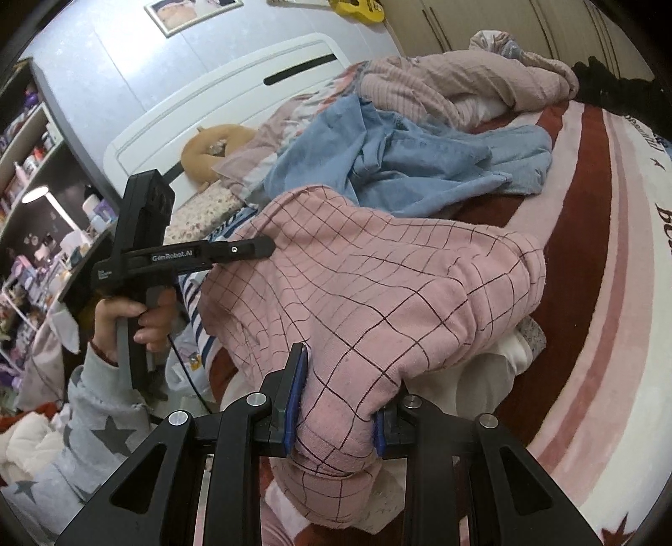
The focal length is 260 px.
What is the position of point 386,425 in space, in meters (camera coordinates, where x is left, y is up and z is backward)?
(-0.018, -0.045, -0.074)

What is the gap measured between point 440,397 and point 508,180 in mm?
313

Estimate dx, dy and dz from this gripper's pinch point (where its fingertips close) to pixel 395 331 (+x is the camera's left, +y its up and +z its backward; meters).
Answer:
(-0.023, 0.020, 0.038)

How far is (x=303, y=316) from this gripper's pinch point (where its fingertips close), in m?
0.045

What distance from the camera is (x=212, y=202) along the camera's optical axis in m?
0.781

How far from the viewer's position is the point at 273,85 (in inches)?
39.90

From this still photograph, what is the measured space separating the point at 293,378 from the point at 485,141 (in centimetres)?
51.4

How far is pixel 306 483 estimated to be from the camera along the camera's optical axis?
0.083m

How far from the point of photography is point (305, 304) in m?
0.177

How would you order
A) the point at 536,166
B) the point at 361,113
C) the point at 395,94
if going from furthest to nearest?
the point at 395,94 → the point at 361,113 → the point at 536,166

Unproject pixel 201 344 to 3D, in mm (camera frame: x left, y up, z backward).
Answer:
(236, -106, -427)

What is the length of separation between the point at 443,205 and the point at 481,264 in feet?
0.666

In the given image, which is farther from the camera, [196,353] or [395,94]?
[196,353]

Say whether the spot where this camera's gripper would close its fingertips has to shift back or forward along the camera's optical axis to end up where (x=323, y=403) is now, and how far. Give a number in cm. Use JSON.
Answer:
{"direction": "back", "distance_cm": 4.2}

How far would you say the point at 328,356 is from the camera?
0.100 meters

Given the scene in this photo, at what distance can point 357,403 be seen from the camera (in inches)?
3.21

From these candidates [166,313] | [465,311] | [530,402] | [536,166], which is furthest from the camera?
[536,166]

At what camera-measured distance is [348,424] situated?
0.080 metres

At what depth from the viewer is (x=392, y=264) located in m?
0.142

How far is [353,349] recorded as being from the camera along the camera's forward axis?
93 millimetres

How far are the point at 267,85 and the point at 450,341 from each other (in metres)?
1.435

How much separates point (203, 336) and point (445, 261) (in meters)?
0.441

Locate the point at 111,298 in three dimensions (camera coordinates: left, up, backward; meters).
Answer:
(0.193, -0.011, -0.168)

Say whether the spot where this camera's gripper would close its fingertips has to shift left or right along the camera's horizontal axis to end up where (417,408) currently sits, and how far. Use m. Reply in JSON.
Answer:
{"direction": "right", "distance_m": 0.028}

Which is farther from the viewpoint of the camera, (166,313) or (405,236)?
(166,313)

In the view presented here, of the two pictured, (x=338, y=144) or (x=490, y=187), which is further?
(x=338, y=144)

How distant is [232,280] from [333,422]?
19.0 centimetres
